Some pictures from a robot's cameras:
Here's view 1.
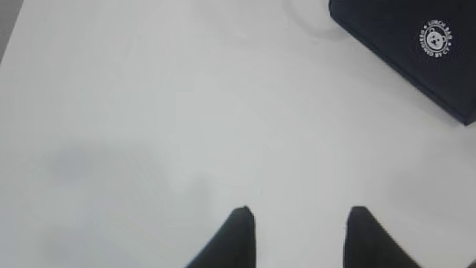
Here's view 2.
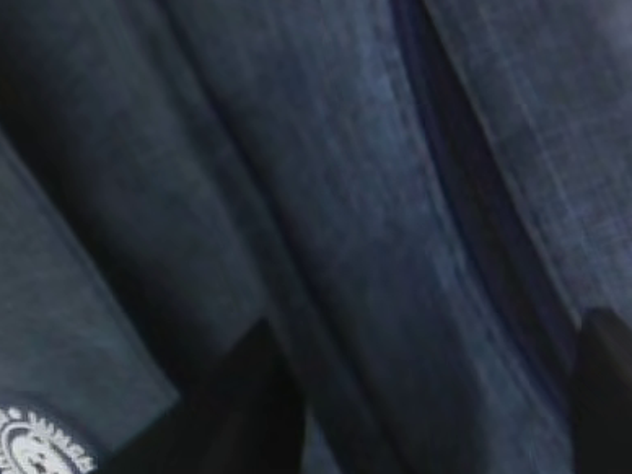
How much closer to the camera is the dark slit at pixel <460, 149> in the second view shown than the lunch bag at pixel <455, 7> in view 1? 26.8 cm
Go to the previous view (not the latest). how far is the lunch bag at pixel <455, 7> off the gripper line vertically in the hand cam up by 2.5 cm
